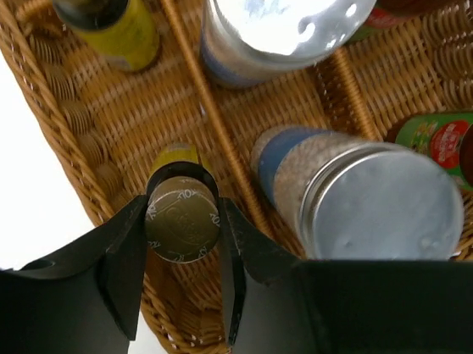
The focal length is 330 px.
Query: What is the current distance between the fingertips and the tiny dark yellow-labelled bottle at (181, 230)?
1: 2.3 centimetres 2: 8.9 centimetres 3: 5.7 centimetres 4: 3.6 centimetres
Result: 1
